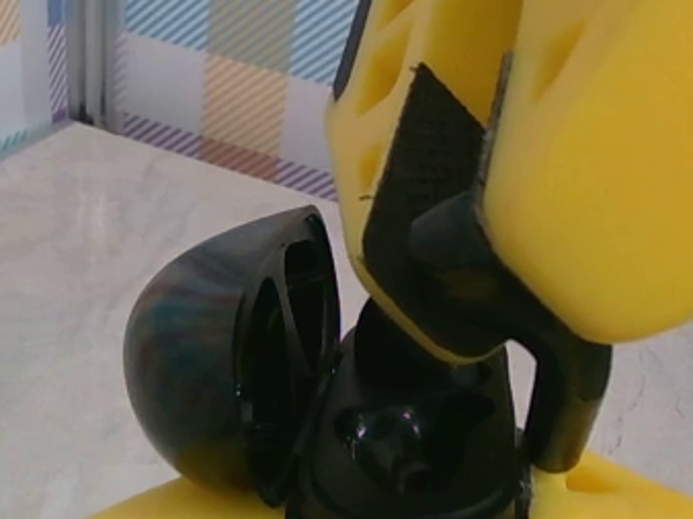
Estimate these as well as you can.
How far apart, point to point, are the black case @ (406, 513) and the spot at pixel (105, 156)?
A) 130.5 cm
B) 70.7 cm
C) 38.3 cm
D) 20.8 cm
B

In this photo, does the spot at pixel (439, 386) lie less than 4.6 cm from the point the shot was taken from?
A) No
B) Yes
A

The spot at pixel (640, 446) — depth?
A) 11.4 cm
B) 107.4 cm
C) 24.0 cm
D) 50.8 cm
D

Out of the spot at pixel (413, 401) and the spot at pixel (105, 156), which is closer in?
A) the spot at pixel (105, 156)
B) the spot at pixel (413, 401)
B

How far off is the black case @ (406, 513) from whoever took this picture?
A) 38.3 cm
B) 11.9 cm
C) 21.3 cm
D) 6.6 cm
D

